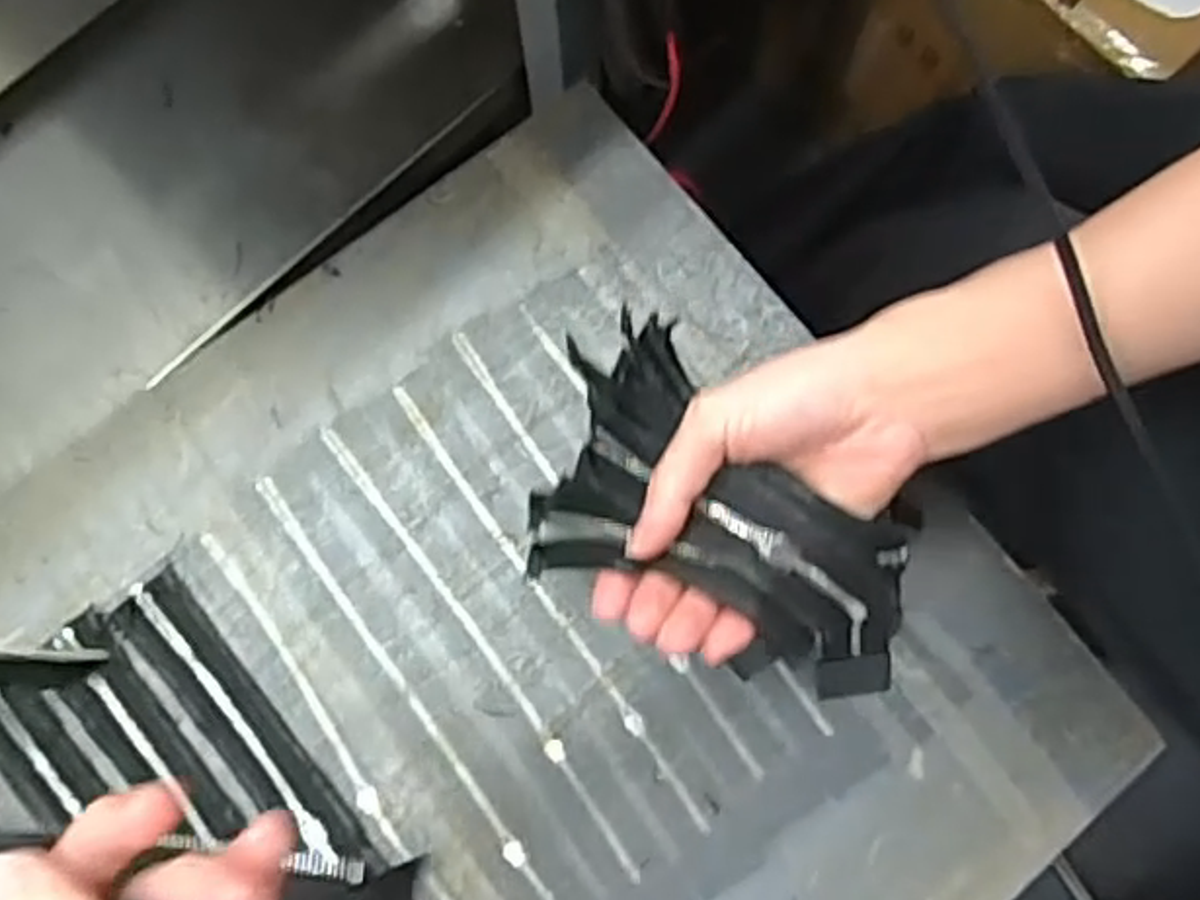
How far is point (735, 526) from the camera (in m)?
0.400
